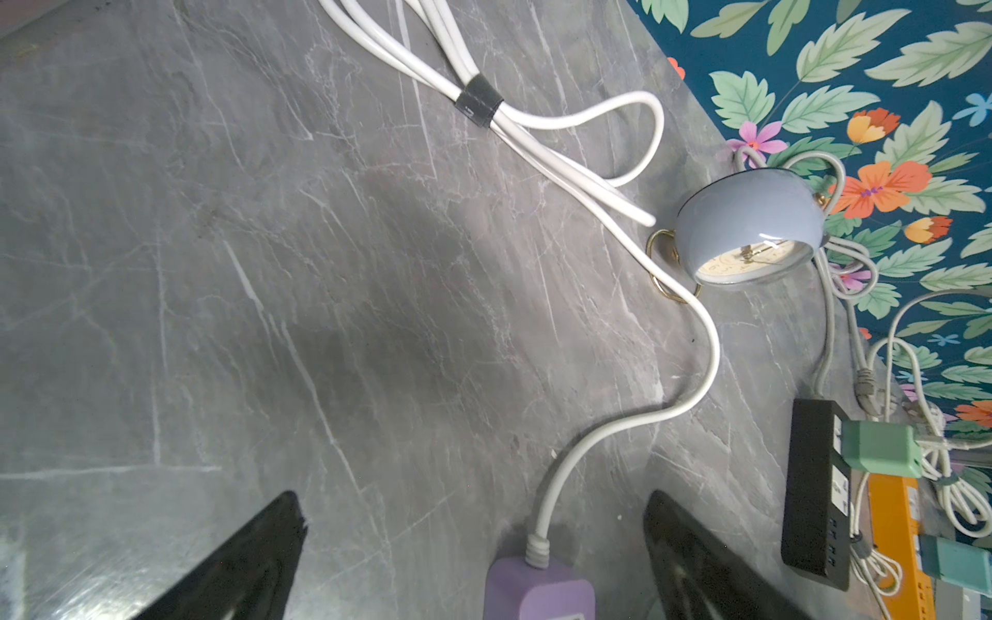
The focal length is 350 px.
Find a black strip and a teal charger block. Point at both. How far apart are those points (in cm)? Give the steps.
Black strip: pixel (480, 99), depth ≈ 21.8 cm
Teal charger block: pixel (880, 448), depth ≈ 32.0 cm
Offset in the image plane ≈ 44.3 cm
Depth offset = 32.0 − 21.8 = 10.2 cm
Straight-line distance = √(offset in the image plane² + depth offset²) = √(44.3² + 10.2²) = 45.5 cm
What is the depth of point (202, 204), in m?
0.154
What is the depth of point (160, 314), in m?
0.141
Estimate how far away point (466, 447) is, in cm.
19.0
